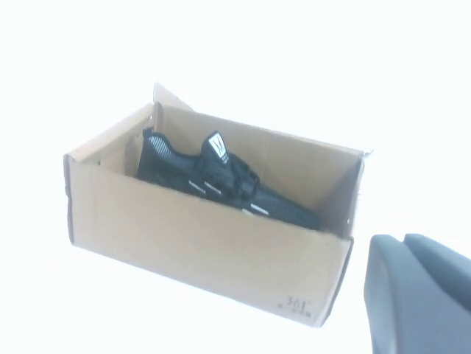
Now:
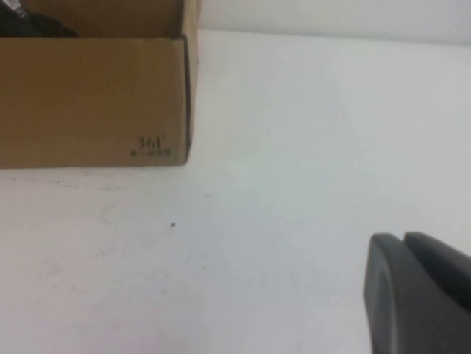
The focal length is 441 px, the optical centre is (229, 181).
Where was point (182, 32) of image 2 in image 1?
[351, 235]
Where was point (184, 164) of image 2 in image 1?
[318, 327]
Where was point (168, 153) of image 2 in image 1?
[309, 315]
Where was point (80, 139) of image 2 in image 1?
[243, 282]
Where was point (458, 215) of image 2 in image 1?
out of view
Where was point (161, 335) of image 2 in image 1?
out of view
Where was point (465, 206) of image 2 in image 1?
out of view
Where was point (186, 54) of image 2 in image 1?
[350, 253]
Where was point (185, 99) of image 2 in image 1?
[337, 283]
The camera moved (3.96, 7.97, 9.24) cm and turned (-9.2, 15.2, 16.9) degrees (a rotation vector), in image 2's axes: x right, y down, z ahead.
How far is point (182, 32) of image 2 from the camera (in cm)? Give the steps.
Same point in image 1: (351, 235)
Lens distortion: small
Without the rotation = (351, 235) rotated by (9.2, -15.2, -16.9) degrees = (232, 144)
Shift in y = 144 - 32 = 112 px
Pixels from centre = 144 - 181 = -37 px
Depth = (focal length * move down - pixels from centre * move ahead) / shift = (441 * 7.97 - (-37) * 9.24) / 112 = (3514.77 - (-341.88)) / 112 = 3856.65 / 112 = 34.4 cm
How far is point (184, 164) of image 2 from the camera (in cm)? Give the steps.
Same point in image 1: (318, 327)
Lens distortion: small
Without the rotation = (318, 327) rotated by (9.2, -15.2, -16.9) degrees = (226, 236)
Shift in y = 236 - 164 = 72 px
Pixels from centre = 236 - 181 = 55 px
Depth = (focal length * move down - pixels from centre * move ahead) / shift = (441 * 7.97 - 55 * 9.24) / 72 = (3514.77 - 508.2) / 72 = 3006.57 / 72 = 41.8 cm
